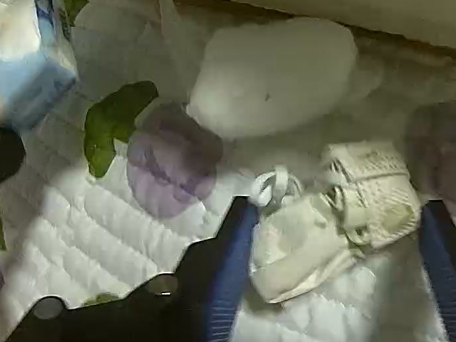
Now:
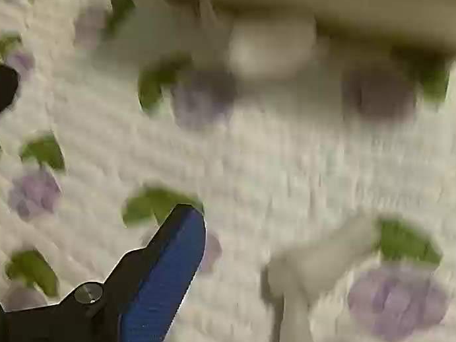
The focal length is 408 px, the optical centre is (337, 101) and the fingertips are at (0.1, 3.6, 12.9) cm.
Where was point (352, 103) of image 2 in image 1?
[421, 171]
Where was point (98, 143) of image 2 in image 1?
[38, 218]
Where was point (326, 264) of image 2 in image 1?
out of view
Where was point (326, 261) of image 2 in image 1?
out of view
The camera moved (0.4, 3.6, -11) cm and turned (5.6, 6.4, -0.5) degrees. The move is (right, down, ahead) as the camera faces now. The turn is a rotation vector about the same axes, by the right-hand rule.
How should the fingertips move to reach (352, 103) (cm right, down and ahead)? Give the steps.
In image 1: (421, 171)
Lens distortion: small
Corrected for the turn = (421, 171) rotated by (-5.6, -6.4, 0.5) degrees = (375, 212)
Shift in y = 212 - 103 = 109 px
Pixels from centre = 212 - 101 = 111 px
Depth = (focal length × move down - pixels from centre × move ahead) / shift = (408 × 3.6 - 111 × (-11)) / 109 = (1468.8 - (-1221)) / 109 = 2689.8 / 109 = 24.7 cm
Right of the camera = (x - centre x) × depth / focal length = (352 - 337) × 24.7 / 408 = 0.9 cm
Down from the camera = (y - centre y) × depth / focal length = (103 - 101) × 24.7 / 408 = 0.1 cm
Offset = (right, down, depth) - fingertips = (0.9, 0.1, 24.7) - (0.1, 3.6, 12.9) = (0.8, -3.5, 11.8) cm
Between the fingers? no
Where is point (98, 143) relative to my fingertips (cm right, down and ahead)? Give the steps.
In image 1: (38, 218)
Lens distortion: too large to triangulate
Depth ≈ 23.1 cm
Right of the camera ≈ -15.5 cm
Down from the camera ≈ 2.7 cm
Offset = (right, down, depth) - fingertips = (-15.5, 2.7, 23.1) - (0.1, 3.6, 12.9) = (-15.6, -0.9, 10.2) cm
Between the fingers? no
